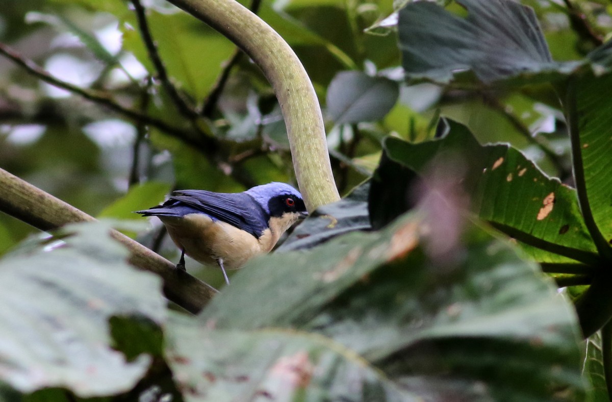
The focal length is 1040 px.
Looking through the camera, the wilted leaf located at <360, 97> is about 819 millimetres away.
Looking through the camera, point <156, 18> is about 937 millimetres away.
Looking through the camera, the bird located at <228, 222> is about 936 millimetres away.
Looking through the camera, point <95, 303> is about 485 millimetres away.
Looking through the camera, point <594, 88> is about 581 millimetres away.
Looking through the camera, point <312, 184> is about 597 millimetres away.
